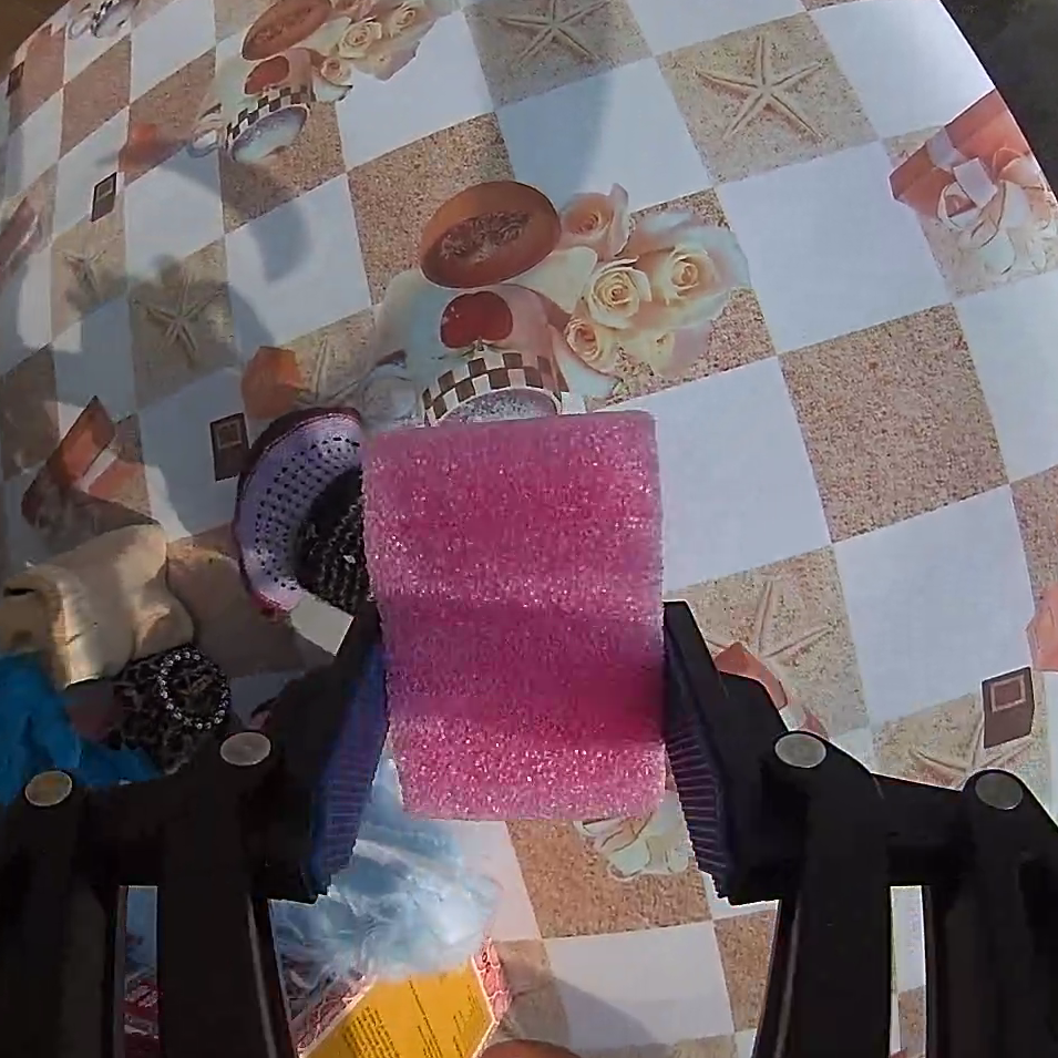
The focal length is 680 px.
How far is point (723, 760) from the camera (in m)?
0.075
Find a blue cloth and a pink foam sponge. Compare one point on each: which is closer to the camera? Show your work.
Blue cloth: at (9, 729), depth ≈ 17.5 cm
Pink foam sponge: at (514, 554), depth ≈ 10.5 cm
Comparison: 10.5 < 17.5
Answer: pink foam sponge
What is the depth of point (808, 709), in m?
0.196
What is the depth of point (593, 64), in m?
0.233
